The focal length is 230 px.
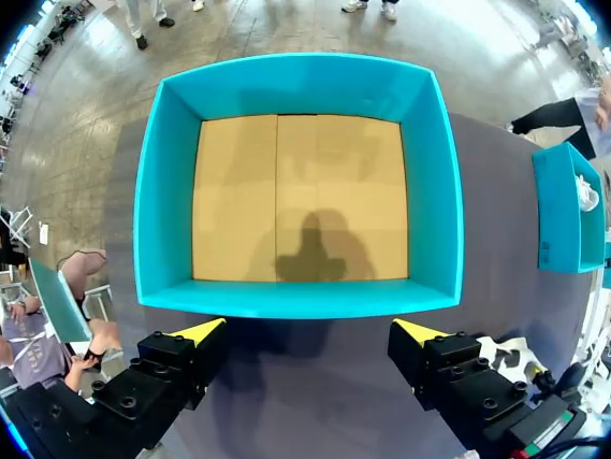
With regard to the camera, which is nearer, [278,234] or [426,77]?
[426,77]

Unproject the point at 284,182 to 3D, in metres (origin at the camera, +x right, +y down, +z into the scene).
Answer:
(-0.033, -0.073, 0.346)

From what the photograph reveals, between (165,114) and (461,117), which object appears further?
(461,117)

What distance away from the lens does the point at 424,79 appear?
0.225 metres

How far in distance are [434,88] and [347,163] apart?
181mm

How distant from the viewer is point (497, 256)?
338mm

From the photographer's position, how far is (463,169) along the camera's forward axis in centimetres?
34.6

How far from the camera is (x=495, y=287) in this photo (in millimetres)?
336

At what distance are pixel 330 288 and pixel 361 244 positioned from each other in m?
0.088

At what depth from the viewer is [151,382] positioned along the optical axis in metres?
0.047

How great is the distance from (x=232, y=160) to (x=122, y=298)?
1.220ft

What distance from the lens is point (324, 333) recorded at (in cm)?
33.9

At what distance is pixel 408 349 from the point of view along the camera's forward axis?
0.265 ft

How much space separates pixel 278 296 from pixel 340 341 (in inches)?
6.20

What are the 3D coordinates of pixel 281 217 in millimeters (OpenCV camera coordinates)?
(-36, -18, 344)

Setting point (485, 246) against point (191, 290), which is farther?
point (485, 246)

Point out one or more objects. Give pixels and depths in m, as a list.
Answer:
- shoebox (301, 298): 0.253 m

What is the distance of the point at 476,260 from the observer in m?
0.339
